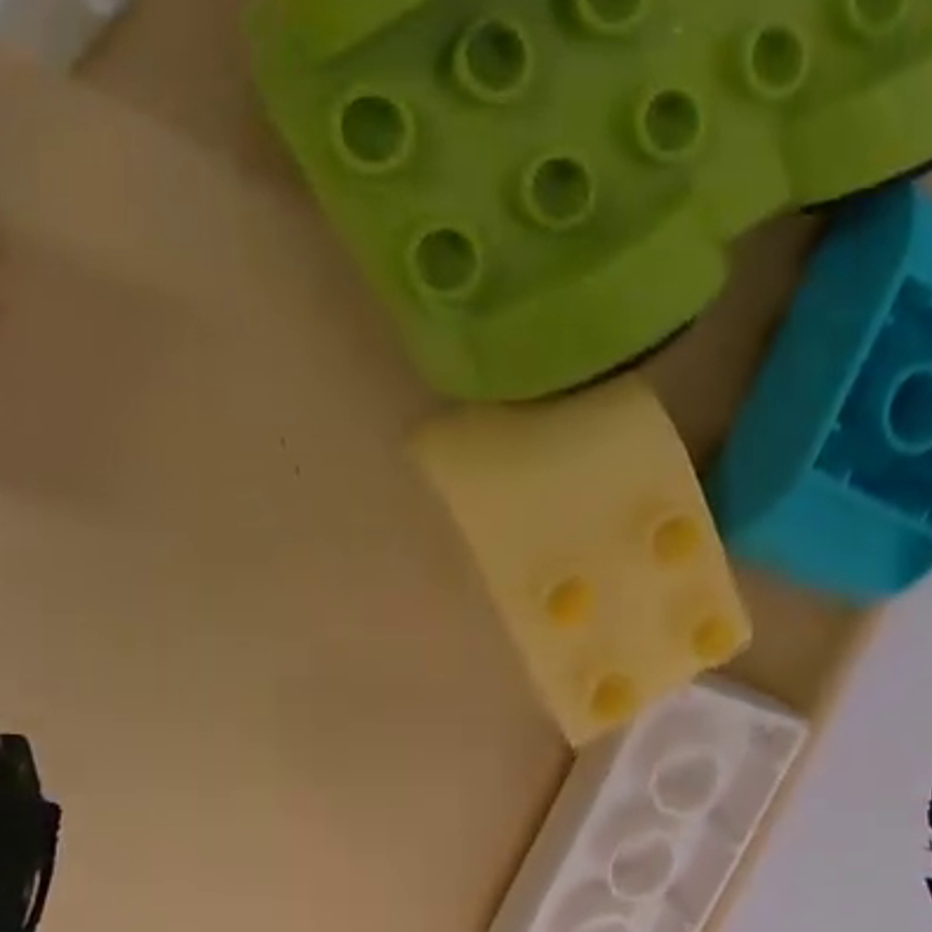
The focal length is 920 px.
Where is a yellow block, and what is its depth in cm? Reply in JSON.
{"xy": [584, 544], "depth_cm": 12.2}
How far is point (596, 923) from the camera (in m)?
0.15
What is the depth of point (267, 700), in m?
0.14
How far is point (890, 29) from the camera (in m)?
0.12
